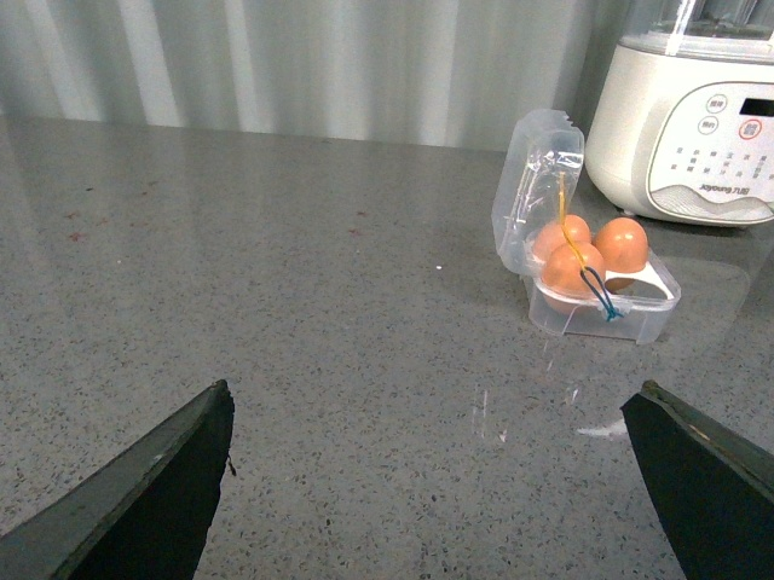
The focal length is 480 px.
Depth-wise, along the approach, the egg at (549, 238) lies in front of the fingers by 24.5 cm.
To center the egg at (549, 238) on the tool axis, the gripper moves 10.9 cm right and 6.8 cm down.
